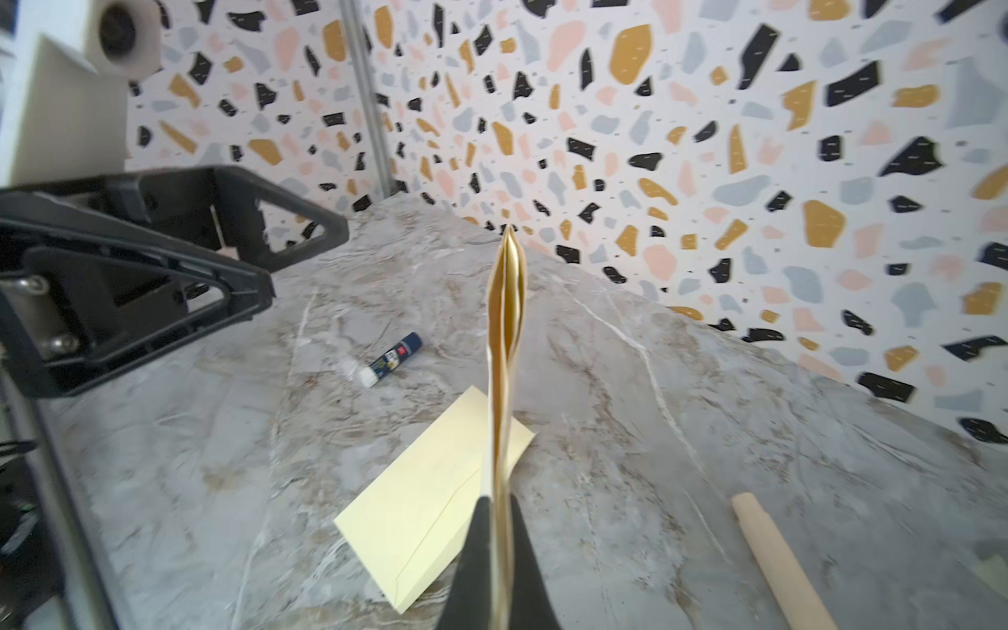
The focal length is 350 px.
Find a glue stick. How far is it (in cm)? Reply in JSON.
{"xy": [392, 357], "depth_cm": 51.4}
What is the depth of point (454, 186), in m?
0.821
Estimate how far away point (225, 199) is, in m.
0.214
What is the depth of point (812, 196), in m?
0.440
